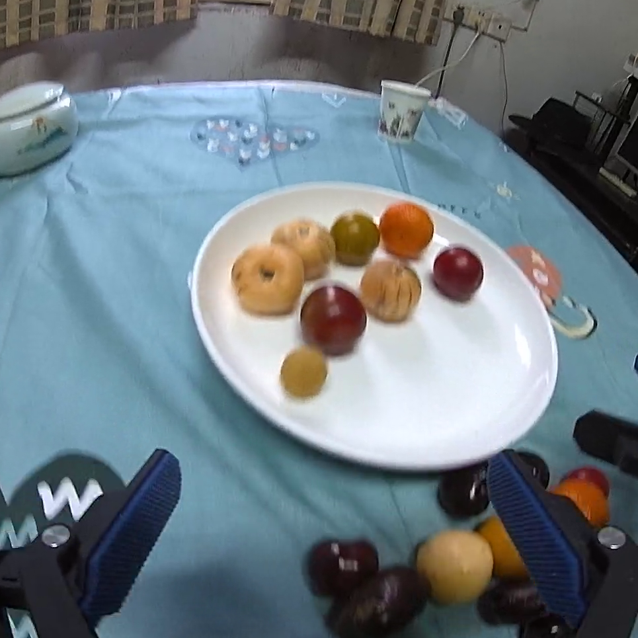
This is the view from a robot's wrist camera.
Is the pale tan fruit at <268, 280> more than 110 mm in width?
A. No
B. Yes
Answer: A
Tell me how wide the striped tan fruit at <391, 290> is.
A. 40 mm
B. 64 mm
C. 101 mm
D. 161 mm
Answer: A
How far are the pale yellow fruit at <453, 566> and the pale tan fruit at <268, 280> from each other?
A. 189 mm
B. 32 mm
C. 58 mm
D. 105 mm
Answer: A
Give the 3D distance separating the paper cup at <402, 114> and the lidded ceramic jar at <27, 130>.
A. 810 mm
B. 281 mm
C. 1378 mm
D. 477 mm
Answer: D
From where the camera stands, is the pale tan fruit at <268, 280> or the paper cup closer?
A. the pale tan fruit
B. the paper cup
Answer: A
